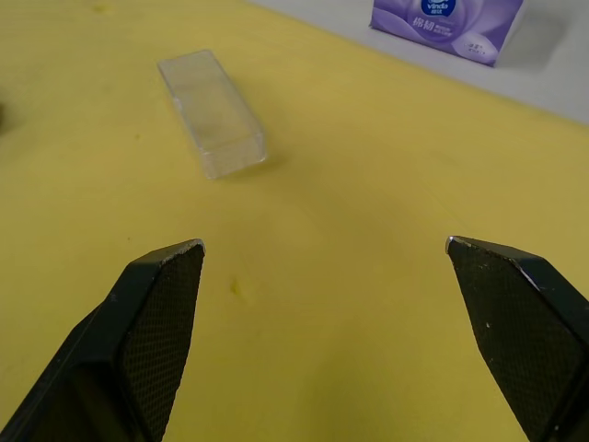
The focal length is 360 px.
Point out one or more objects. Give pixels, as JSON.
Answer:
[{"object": "cover", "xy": [212, 111]}]

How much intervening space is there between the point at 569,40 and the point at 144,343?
447 mm

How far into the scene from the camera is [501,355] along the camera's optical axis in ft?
0.257

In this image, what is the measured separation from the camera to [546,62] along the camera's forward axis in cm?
31.5

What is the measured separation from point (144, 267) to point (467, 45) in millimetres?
347

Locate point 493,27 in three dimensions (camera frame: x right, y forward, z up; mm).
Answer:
(168, 301, 164)

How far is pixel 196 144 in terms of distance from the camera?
7.81 inches

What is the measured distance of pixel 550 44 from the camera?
33.6cm

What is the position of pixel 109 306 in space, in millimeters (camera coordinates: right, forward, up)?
(-33, 63, -15)

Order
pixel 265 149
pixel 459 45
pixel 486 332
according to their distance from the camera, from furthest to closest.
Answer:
pixel 459 45 → pixel 265 149 → pixel 486 332

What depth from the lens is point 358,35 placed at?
0.349m

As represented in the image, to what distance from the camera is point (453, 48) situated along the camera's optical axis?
1.063 feet

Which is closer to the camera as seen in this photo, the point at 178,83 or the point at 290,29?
the point at 178,83

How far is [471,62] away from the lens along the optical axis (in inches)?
12.44

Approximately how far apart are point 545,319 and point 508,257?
0.015m

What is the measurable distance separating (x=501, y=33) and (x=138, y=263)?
0.355m

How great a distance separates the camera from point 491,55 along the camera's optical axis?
0.317 m

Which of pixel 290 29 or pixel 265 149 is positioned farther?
pixel 290 29
